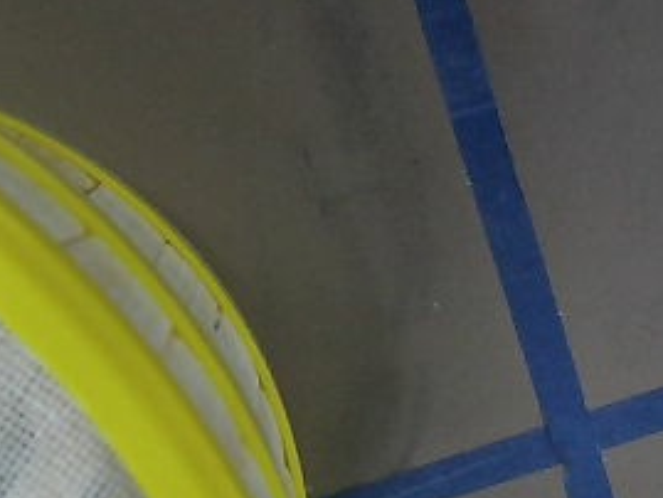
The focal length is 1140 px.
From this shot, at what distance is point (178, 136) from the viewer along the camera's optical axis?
0.246 meters

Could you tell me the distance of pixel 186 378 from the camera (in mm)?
124

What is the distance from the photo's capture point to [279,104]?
24.6 centimetres

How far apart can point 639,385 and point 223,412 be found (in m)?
0.152

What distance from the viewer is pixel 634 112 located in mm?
252

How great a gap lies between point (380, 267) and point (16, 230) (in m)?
0.147

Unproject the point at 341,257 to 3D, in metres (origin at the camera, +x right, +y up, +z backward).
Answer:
(0.002, -0.002, -0.252)

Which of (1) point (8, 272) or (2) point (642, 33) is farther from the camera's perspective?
(2) point (642, 33)

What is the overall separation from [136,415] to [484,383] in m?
0.156

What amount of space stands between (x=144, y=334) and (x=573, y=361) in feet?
0.520

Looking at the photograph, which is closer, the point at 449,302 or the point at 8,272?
the point at 8,272

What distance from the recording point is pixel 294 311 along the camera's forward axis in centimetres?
25.3

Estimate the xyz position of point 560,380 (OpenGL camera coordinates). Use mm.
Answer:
(51, -30, -259)

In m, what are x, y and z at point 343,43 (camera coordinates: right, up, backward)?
(0.002, 0.043, -0.246)

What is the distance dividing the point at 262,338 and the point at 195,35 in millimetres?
66

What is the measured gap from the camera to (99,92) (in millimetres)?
244

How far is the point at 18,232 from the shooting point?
0.367ft

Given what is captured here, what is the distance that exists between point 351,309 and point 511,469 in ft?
0.173

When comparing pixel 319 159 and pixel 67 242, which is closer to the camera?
pixel 67 242

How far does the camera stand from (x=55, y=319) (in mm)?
110

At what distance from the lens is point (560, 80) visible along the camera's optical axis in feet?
0.819
